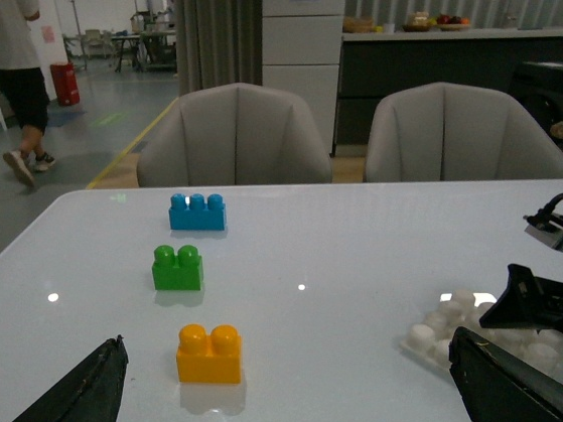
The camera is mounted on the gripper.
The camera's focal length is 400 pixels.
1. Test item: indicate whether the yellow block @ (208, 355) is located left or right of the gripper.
left
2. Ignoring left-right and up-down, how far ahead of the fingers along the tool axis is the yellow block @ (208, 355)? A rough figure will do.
21 centimeters
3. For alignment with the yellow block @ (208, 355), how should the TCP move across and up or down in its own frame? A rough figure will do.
left: 4 centimeters, then down: 22 centimeters
